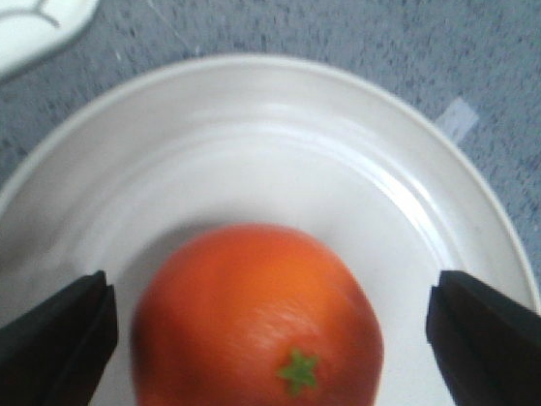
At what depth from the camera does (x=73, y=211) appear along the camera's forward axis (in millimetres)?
154

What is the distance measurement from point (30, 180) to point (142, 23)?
8.4 cm

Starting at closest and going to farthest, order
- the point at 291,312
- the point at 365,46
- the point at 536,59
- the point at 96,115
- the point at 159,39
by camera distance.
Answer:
the point at 291,312
the point at 96,115
the point at 159,39
the point at 365,46
the point at 536,59

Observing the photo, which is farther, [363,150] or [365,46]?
[365,46]

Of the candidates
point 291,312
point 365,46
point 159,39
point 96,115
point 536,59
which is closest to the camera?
point 291,312

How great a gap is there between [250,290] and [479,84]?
0.609 ft

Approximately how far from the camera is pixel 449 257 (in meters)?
0.198

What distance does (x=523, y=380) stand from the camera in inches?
2.95

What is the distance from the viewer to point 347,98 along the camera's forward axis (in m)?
0.185

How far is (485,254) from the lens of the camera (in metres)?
0.195

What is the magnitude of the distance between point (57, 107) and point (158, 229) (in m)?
0.056

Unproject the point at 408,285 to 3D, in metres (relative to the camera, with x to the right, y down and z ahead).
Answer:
(0.057, 0.034, 0.195)

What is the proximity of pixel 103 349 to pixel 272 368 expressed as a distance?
0.124ft

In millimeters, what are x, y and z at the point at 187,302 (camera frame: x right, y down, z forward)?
(-20, 24, 117)

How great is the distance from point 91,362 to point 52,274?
0.233 ft

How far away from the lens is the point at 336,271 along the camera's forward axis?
130 millimetres

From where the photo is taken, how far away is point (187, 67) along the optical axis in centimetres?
15.9

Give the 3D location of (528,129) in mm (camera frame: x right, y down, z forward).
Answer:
(133, -38, 245)

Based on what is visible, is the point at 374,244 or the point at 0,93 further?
the point at 374,244

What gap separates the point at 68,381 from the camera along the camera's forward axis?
0.085 meters

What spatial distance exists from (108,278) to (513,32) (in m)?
0.243

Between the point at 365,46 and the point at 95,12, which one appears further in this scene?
the point at 365,46

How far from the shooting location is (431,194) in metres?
0.198
